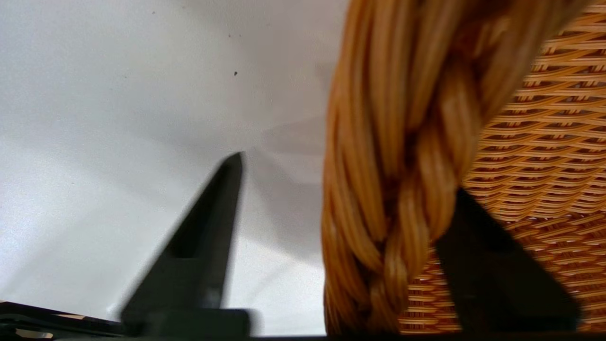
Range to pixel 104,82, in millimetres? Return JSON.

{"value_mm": 106}

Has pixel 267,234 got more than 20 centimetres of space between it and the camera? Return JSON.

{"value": false}

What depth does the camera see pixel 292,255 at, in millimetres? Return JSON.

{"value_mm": 191}

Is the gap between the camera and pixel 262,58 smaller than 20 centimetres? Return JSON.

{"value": true}

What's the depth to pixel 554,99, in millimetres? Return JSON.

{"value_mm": 121}

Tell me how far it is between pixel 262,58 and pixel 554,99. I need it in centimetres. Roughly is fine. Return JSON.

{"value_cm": 12}

